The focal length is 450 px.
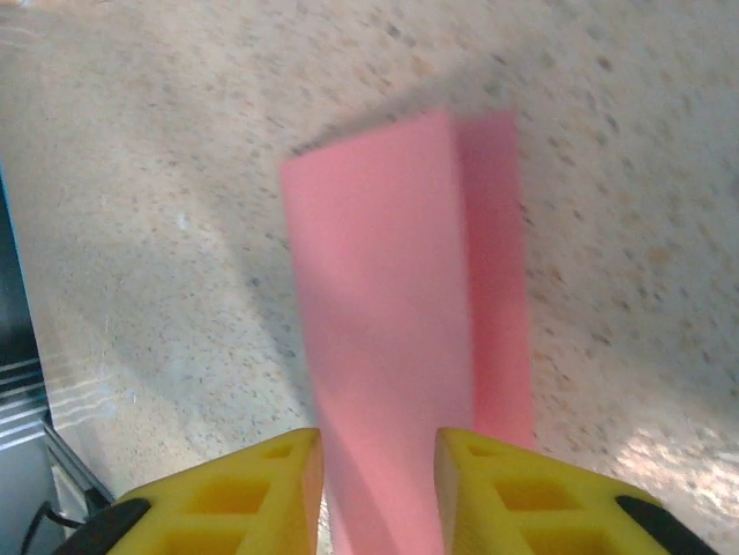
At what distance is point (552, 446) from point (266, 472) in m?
0.089

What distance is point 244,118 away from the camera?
0.646ft

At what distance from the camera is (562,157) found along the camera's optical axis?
0.112 meters

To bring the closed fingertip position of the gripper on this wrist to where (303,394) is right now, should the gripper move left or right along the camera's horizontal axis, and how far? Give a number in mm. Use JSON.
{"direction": "left", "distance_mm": 32}

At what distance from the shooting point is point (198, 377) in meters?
0.274

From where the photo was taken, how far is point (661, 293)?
103 mm

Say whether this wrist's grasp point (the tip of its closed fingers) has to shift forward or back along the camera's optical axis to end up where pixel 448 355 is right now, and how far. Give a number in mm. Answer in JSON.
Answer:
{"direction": "forward", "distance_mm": 51}

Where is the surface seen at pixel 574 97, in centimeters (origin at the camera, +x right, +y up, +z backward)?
(4.9, 4.4, -10.7)

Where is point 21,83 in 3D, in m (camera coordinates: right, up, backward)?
(-0.328, 0.186, -0.420)

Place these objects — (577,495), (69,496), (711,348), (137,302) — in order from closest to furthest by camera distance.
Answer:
(577,495)
(711,348)
(137,302)
(69,496)

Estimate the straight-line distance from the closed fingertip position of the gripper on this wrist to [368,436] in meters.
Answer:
0.088

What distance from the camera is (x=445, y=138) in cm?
13.1

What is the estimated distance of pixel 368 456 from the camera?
0.179m

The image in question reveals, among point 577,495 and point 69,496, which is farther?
point 69,496

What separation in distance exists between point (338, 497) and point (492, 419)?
0.306 feet

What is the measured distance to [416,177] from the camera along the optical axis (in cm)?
14.0

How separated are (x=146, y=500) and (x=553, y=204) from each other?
0.351 ft

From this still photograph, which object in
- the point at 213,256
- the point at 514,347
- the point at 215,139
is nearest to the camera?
the point at 514,347

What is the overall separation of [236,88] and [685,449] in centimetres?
20.4

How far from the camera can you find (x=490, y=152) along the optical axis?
0.407ft

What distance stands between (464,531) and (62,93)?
1.386ft

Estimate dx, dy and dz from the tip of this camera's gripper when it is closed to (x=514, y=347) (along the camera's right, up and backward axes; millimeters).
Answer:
(40, 16, -37)

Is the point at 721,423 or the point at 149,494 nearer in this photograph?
the point at 149,494

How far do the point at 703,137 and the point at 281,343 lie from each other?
0.171 metres

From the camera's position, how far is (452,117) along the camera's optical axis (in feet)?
0.426

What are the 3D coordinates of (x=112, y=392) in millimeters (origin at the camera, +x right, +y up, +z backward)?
(-231, -98, -399)

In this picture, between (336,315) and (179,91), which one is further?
(179,91)
